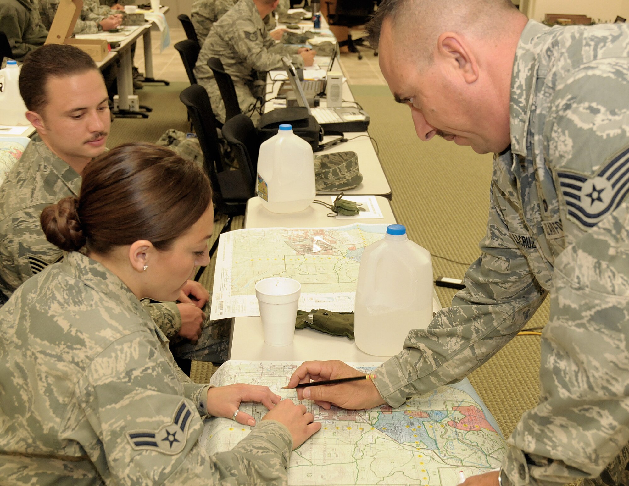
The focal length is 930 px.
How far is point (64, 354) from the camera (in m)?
1.433
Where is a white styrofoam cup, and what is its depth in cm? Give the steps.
Location: (278, 308)
Edge pixels: (277, 277), (278, 345)
Span in the image = √((278 − 277)² + (345 − 277)²) = 68 px
Actual span ≈ 13.4 cm
Depth = focal length × actual span / span in the image = 930 × 13.4 / 68 = 183.3 cm
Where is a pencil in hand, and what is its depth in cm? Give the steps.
Location: (332, 381)
Edge pixels: (281, 388), (375, 376)
Span in the image = √((375 − 281)² + (388 − 376)²) = 95 px
Actual span ≈ 16.7 cm
Depth = focal length × actual span / span in the image = 930 × 16.7 / 95 = 163.5 cm
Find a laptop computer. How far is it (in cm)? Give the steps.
Location: (327, 113)
Edge pixels: (281, 63), (366, 130)
Span in the image = √((366 − 281)² + (130 − 63)²) = 108 px
Actual span ≈ 38.8 cm
Depth = focal length × actual span / span in the image = 930 × 38.8 / 108 = 334.1 cm
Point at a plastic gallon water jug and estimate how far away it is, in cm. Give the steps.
Location: (392, 292)
Edge pixels: (379, 355), (405, 228)
Span in the image = √((405 − 379)² + (355 − 228)²) = 130 px
Actual span ≈ 24.8 cm
Depth = focal length × actual span / span in the image = 930 × 24.8 / 130 = 177.4 cm
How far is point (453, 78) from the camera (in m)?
1.386
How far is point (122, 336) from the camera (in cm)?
144.4
